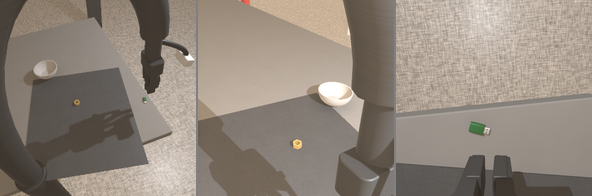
Depth estimate for the spot at pixel (528, 0), please.

77.0 cm

camera to the plug @ (479, 129) distance pls

19.6 cm

Compute the depth of the spot at pixel (475, 150) in camera coordinates.

21.0 cm

How far from the camera would you say the spot at pixel (492, 138) is?

20.5 cm

Work out how far the spot at pixel (500, 118) is from the camera's viewpoint.

19.9 cm

